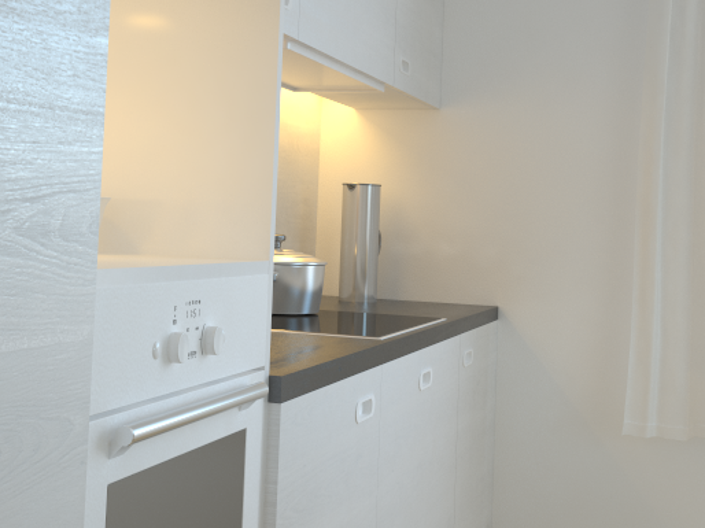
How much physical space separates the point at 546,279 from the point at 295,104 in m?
0.92

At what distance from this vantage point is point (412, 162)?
3.82 meters

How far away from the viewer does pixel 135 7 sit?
1865 millimetres

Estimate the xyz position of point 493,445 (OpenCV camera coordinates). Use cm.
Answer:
(42, 54, 375)

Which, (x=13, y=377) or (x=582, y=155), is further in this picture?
(x=582, y=155)

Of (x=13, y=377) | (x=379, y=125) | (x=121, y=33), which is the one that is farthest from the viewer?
(x=379, y=125)

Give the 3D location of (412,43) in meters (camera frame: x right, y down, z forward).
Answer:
(0.17, -0.62, 3.39)

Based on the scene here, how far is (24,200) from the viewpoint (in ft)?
3.61

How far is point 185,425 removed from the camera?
154 centimetres

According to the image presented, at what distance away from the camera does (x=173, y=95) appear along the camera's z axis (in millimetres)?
1849

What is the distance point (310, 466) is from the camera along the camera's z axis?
199cm

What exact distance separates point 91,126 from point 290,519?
88 cm

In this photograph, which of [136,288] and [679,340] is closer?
[136,288]

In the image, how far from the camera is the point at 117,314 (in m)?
1.34

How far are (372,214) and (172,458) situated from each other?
2.19 metres

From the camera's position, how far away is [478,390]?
3465 mm

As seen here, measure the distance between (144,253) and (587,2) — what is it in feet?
7.25

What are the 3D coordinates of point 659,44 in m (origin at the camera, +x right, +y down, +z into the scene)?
(0.89, -0.64, 3.53)

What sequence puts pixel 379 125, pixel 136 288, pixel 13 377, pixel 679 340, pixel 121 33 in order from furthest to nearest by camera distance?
pixel 379 125, pixel 679 340, pixel 121 33, pixel 136 288, pixel 13 377

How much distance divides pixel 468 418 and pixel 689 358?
0.68 m

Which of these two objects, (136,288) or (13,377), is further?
(136,288)

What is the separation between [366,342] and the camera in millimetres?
2421

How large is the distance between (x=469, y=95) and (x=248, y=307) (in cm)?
217
